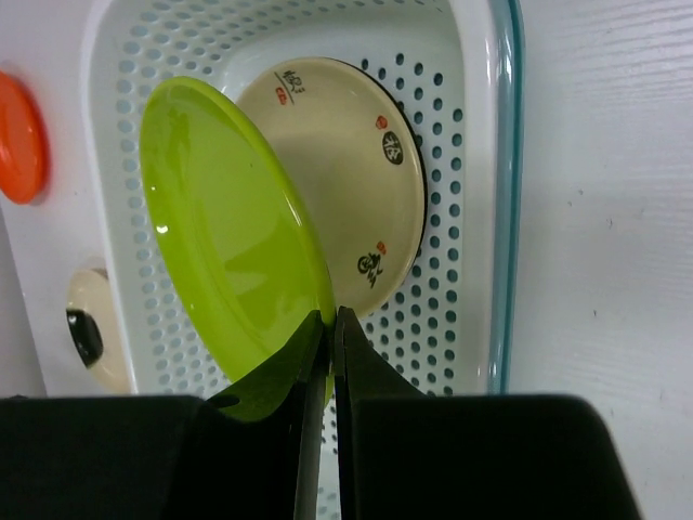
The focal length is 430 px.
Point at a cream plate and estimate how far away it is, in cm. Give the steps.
Position in the image: (340, 138)
Edge pixels: (294, 59), (404, 277)
Span in pixels = √((404 − 294)² + (277 − 59)²) = 244 px
True span ≈ 13.1 cm
Depth = focal length × true span / span in pixels = 430 × 13.1 / 244 = 23.1 cm
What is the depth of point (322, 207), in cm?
25.5
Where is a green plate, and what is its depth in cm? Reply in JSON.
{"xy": [236, 237], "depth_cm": 21.3}
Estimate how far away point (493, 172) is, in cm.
13.0
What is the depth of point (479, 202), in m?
0.134
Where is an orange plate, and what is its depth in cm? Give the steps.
Position in the image: (23, 145)
Edge pixels: (23, 88), (23, 203)
Span in pixels = 203 − 88 = 115 px
True span ≈ 13.0 cm
Depth = focal length × true span / span in pixels = 430 × 13.0 / 115 = 48.6 cm
